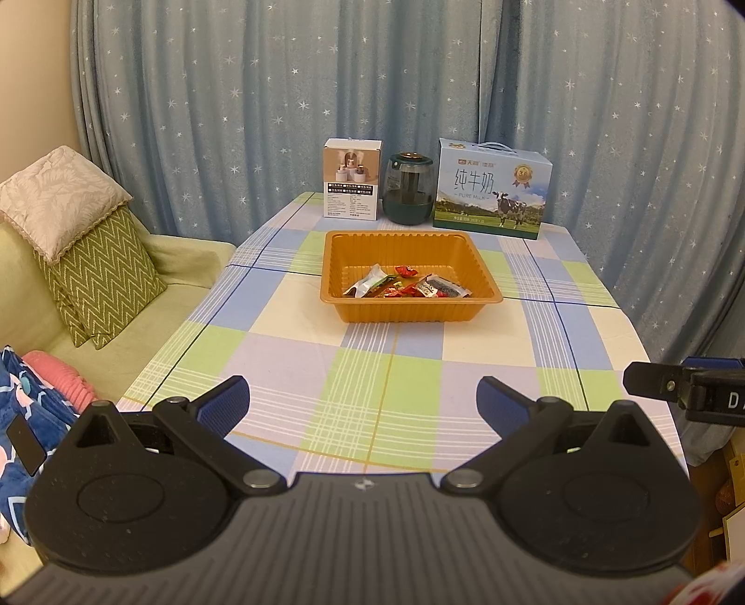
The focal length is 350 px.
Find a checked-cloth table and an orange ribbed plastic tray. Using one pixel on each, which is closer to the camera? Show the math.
Checked-cloth table: at (391, 373), depth ≈ 46.1 cm
Orange ribbed plastic tray: at (410, 310), depth ≈ 51.5 cm
Comparison: 46.1 < 51.5
Closer to the camera: checked-cloth table
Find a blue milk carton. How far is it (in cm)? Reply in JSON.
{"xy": [491, 193], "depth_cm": 76.0}
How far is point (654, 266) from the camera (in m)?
0.967
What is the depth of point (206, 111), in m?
0.979
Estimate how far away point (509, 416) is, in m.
0.106
